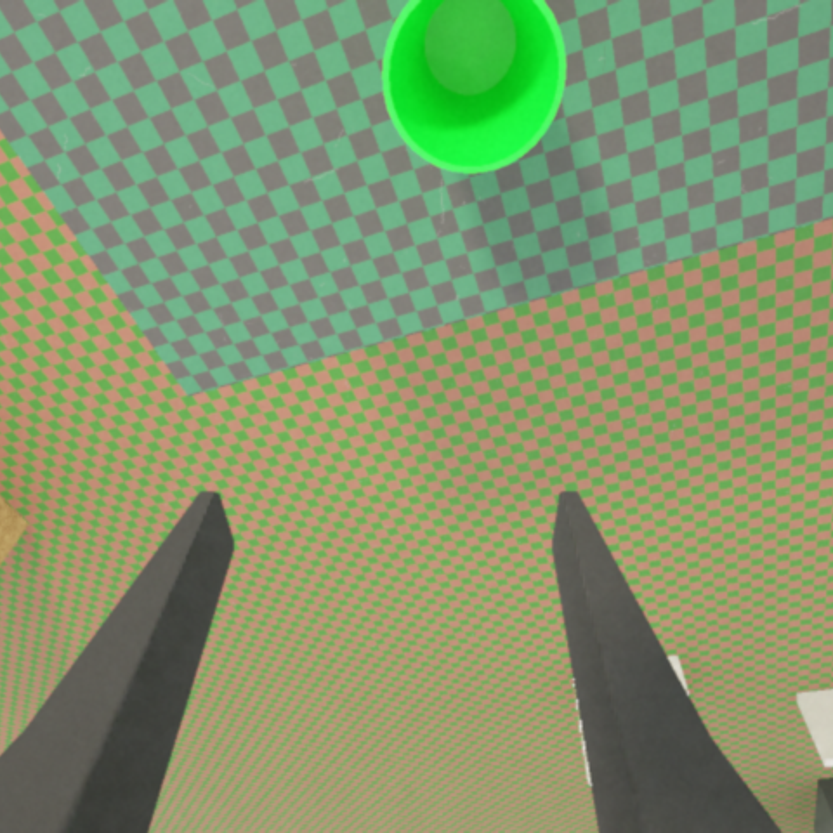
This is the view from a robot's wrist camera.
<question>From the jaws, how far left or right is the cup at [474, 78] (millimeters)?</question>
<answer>Roughly 31 millimeters right.</answer>
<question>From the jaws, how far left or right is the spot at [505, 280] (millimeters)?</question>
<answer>Roughly 64 millimeters right.</answer>
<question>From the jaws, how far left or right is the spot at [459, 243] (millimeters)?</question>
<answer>Roughly 26 millimeters right.</answer>
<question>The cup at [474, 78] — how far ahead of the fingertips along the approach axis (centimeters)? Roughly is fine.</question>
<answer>38 centimeters ahead.</answer>
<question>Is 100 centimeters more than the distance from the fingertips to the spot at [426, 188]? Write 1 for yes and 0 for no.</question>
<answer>1</answer>
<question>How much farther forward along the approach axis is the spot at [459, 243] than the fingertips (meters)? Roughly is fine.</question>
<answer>Roughly 0.38 meters ahead of the tips.</answer>
